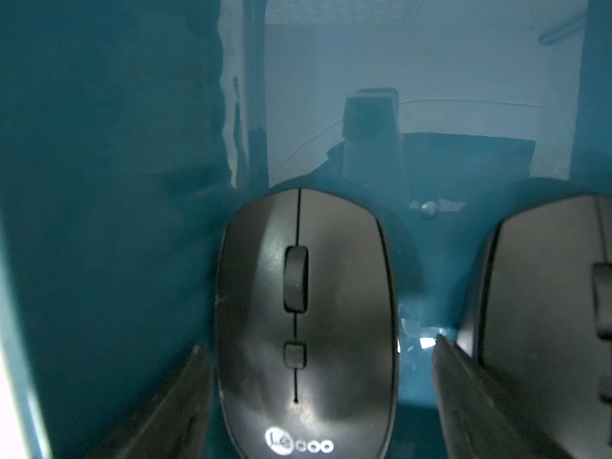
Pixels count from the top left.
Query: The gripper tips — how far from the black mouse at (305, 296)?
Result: 0.026m, roughly.
